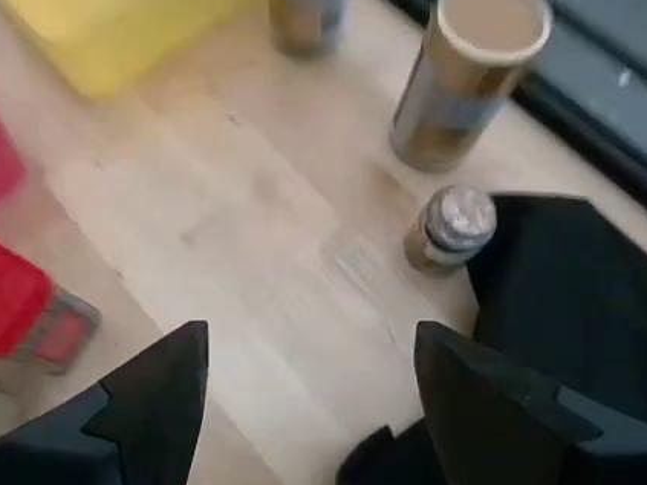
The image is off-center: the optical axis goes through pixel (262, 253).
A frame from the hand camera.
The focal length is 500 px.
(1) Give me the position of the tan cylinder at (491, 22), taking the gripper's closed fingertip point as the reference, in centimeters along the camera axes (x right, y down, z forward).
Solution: 10.6, -13.8, 14.4
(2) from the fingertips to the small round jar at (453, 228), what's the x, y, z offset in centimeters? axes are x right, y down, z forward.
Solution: 9.2, -3.3, 16.3
